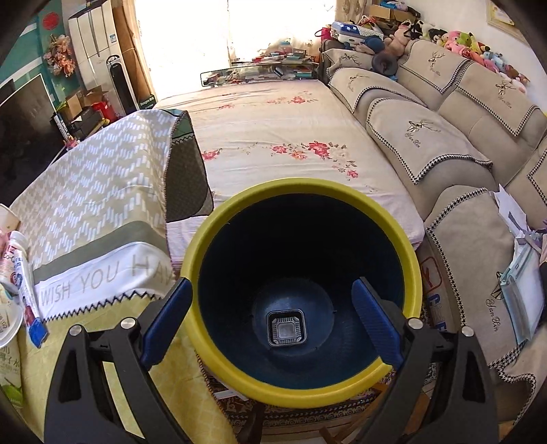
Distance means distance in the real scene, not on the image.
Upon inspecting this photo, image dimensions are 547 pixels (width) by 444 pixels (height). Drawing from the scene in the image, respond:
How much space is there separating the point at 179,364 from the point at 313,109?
1605 mm

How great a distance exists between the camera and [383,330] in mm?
70

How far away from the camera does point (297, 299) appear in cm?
39.1

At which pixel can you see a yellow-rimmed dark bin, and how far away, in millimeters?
[239, 211], 229 millimeters

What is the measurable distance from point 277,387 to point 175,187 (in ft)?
1.467

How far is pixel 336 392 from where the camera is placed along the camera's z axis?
119mm

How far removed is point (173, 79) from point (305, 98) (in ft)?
5.636

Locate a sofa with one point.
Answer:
[462, 153]

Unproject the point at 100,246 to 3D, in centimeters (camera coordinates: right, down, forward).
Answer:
(-16.3, 2.2, 15.0)

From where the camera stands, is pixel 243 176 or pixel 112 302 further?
pixel 243 176

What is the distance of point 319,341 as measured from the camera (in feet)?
1.115

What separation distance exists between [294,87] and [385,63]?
35.97 inches

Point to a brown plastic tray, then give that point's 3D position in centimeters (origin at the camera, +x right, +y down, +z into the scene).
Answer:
(286, 328), at (2.8, 19.8, 36.2)

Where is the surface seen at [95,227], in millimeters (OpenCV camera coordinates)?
(-183, 5, 162)

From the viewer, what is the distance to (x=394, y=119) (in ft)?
2.758

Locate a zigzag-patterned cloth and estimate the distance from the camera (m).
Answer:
(92, 191), 0.195 m

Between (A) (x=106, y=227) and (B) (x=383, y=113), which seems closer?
(A) (x=106, y=227)

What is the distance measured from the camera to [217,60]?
73.49 inches

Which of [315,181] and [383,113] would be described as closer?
[315,181]

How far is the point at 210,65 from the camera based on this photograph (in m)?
1.892

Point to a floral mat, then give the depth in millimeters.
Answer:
(274, 136), 1141 millimeters

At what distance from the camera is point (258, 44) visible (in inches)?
70.32

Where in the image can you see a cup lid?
[11, 323]
